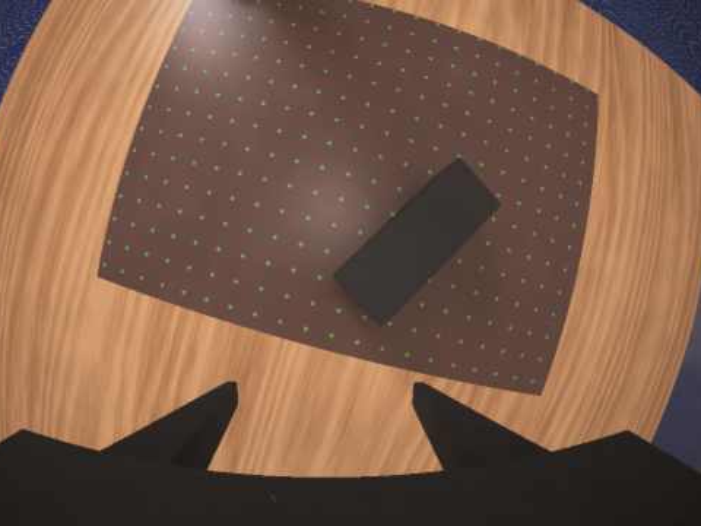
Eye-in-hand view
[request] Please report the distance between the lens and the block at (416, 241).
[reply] 20.7 cm.
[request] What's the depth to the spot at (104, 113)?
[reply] 24.5 cm.
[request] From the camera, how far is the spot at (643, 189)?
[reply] 27.2 cm.
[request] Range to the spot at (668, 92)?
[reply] 27.4 cm.
